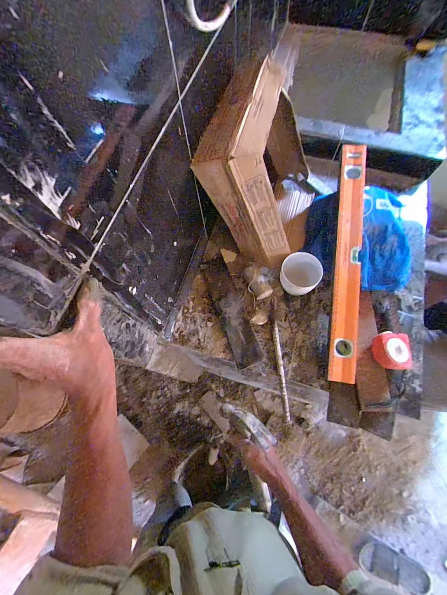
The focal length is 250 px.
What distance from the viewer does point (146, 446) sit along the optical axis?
1211 millimetres

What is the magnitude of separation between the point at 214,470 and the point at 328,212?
109.5 centimetres

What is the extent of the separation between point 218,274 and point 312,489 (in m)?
1.14

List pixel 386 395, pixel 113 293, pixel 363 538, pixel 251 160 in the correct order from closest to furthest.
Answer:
pixel 113 293 → pixel 251 160 → pixel 386 395 → pixel 363 538

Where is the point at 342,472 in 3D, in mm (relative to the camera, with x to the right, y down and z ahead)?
(567, 838, 1189)

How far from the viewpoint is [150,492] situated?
1161 millimetres

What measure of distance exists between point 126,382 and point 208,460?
569 mm

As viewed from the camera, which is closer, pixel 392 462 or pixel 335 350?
pixel 335 350

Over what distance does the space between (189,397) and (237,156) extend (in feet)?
3.83

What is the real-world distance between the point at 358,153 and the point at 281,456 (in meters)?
1.26

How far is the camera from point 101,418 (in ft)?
0.91

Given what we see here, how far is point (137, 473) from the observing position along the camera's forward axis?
1.18m

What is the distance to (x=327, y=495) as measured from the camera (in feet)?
3.75

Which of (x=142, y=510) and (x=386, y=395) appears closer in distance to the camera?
(x=386, y=395)

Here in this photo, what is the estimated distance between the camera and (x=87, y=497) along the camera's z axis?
0.894 ft

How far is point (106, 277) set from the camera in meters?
0.31

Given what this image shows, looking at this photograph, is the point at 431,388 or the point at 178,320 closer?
the point at 178,320

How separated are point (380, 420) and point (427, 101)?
989 millimetres

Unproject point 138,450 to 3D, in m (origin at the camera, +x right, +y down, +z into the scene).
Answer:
(-0.409, 0.736, 1.191)

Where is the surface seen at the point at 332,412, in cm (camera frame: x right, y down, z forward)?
(25.2, 26.7, 57.5)

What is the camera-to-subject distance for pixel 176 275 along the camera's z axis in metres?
0.55

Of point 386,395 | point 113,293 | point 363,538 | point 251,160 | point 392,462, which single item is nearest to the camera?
point 113,293

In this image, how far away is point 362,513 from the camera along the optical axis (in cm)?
112.1
